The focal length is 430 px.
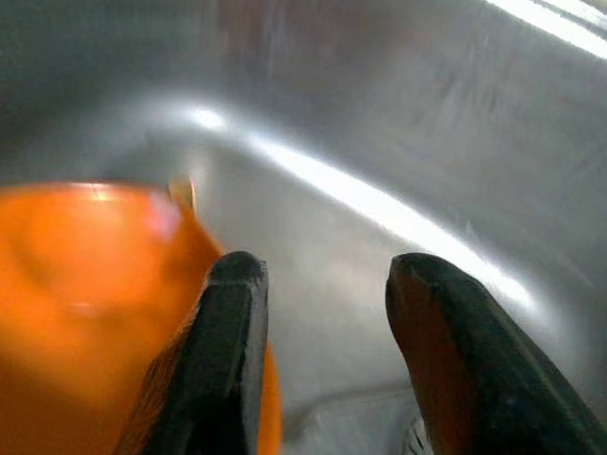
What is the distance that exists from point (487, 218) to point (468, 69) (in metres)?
0.11

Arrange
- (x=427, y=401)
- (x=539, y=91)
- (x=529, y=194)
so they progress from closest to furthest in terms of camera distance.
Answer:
(x=427, y=401) < (x=539, y=91) < (x=529, y=194)

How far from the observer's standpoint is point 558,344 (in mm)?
313

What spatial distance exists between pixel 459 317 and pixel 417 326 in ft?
0.05

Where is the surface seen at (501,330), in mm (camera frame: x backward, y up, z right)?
(-68, -16, 31)

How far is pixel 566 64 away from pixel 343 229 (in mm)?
171

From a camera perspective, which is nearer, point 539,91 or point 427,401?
point 427,401

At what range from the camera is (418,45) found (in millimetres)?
261

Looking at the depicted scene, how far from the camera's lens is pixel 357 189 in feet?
1.10

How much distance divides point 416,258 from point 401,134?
0.749ft

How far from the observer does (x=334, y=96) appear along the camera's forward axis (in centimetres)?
30.2

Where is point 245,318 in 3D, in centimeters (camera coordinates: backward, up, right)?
(-7.1, -1.5, -1.0)

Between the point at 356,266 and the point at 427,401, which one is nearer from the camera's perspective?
the point at 427,401

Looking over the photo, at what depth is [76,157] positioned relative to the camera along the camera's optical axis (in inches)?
11.30

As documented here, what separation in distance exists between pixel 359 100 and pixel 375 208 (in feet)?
0.28

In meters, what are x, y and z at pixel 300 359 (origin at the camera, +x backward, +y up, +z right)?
(-0.276, -0.086, -0.002)

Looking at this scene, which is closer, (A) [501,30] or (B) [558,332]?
(A) [501,30]

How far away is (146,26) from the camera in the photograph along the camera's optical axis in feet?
0.93

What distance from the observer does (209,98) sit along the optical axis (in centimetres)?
32.6

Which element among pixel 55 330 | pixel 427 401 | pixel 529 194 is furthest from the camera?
pixel 529 194

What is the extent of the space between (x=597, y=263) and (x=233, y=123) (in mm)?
278

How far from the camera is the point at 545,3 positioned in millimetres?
234

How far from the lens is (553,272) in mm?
314
